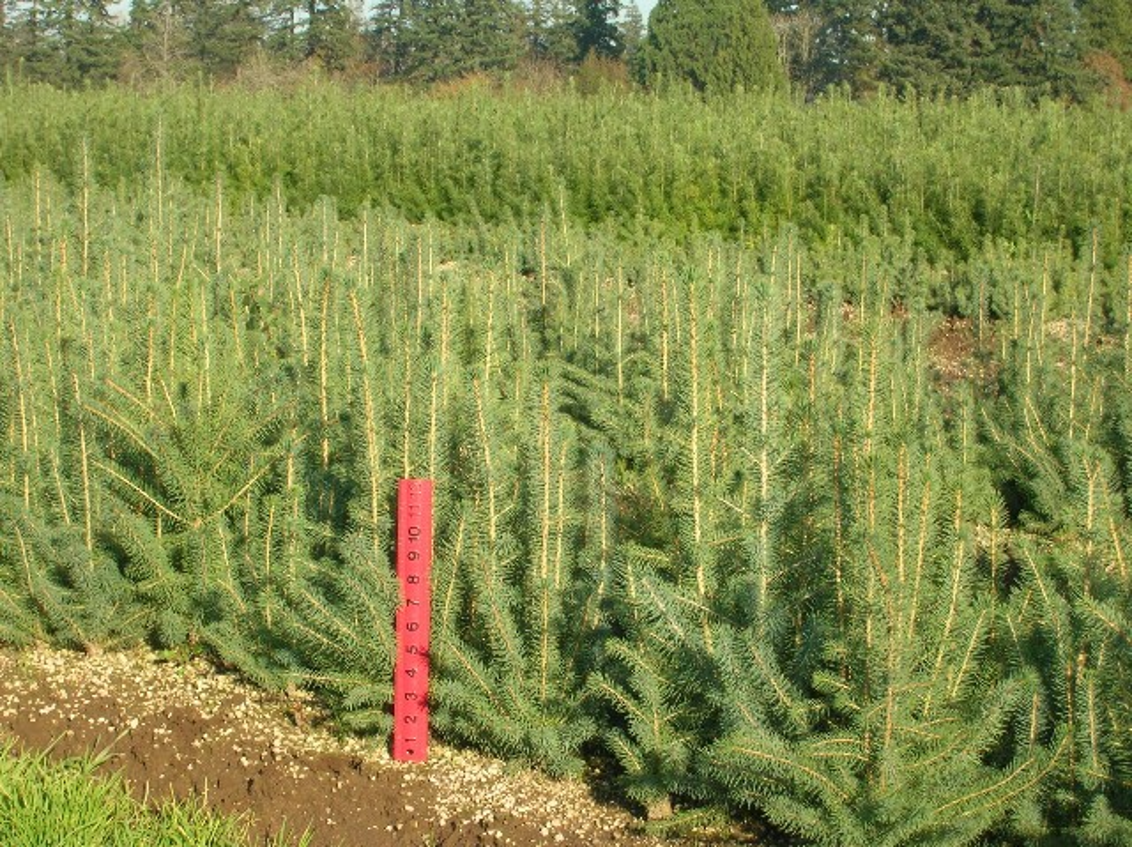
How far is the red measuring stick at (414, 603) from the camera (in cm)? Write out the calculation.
Edge pixels: (416, 478), (410, 761)
True size ~ 30.7 cm
Size in the image = sqrt((416 - 410)**2 + (761 - 478)**2) = 283 px
Focal length ~ 2540 px
Distance from the camera = focal length * true size / size in the image = 2540 * 30.7 / 283 = 275.5 cm
